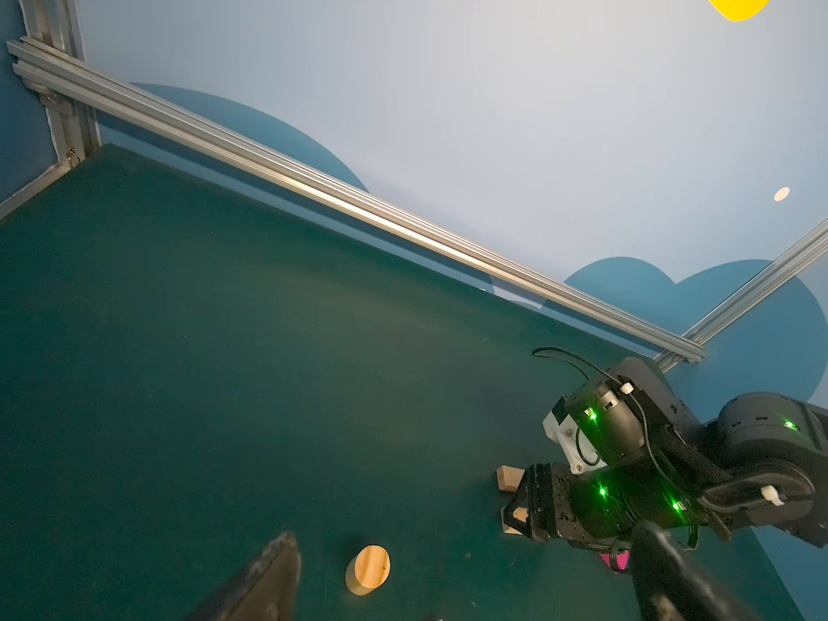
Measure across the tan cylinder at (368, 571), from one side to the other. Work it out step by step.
True size ≈ 3.0 cm
Opposite edges: (355, 556), (381, 584)
Size in the image = √((381 - 355)² + (584 - 556)²) = 38 px
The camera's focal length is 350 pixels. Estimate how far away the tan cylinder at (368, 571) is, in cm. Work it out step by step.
Distance from the camera = focal length × true size / size in the image = 350 × 3.0 / 38 = 27.6 cm
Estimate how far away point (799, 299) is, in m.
0.726
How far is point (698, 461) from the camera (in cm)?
22.7
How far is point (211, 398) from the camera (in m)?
0.324
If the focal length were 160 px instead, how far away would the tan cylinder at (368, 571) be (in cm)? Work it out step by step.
Distance from the camera = focal length × true size / size in the image = 160 × 3.0 / 38 = 12.6 cm
